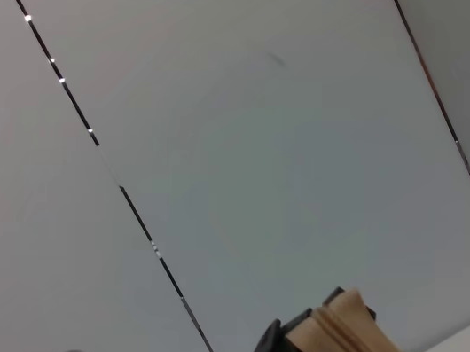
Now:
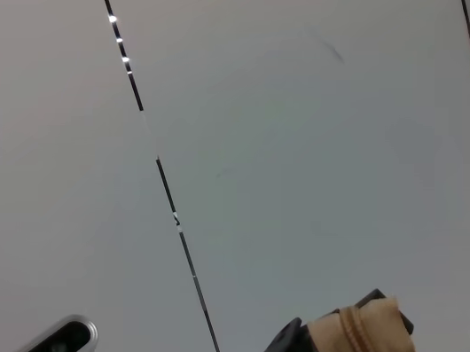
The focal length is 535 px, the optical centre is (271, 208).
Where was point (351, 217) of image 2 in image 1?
[323, 212]
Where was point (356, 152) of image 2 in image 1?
[316, 149]
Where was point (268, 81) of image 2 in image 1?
[218, 96]
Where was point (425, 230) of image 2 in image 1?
[396, 211]
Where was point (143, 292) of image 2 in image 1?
[134, 322]
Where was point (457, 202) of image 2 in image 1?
[421, 179]
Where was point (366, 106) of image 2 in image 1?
[317, 103]
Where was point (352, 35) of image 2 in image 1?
[291, 37]
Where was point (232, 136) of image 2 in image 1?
[193, 156]
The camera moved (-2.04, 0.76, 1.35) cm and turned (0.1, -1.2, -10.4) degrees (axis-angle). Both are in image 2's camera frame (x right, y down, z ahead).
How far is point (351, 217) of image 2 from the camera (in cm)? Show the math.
Same point in image 1: (323, 212)
Lens distortion: small
Without the rotation = (323, 212) rotated by (-0.1, 1.2, 10.4) degrees = (333, 223)
Parallax in x = 333 − 351 = -18 px
Pixels from centre = 333 − 271 = 62 px
Depth = (focal length × move right − pixels from centre × move ahead) ÷ parallax = (535 × (-2.04) − 62 × 1.35) ÷ (-18) = (-1091.4 − 83.7) ÷ (-18) = -1175.1 ÷ (-18) = 65.3 cm
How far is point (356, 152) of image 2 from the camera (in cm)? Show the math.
Same point in image 1: (316, 149)
Lens distortion: small
Without the rotation = (316, 149) rotated by (-0.1, 1.2, 10.4) degrees = (337, 160)
Parallax in x = 337 − 356 = -19 px
Pixels from centre = 337 − 271 = 66 px
Depth = (focal length × move right − pixels from centre × move ahead) ÷ parallax = (535 × (-2.04) − 66 × 1.35) ÷ (-19) = (-1091.4 − 89.1) ÷ (-19) = -1180.5 ÷ (-19) = 62.1 cm
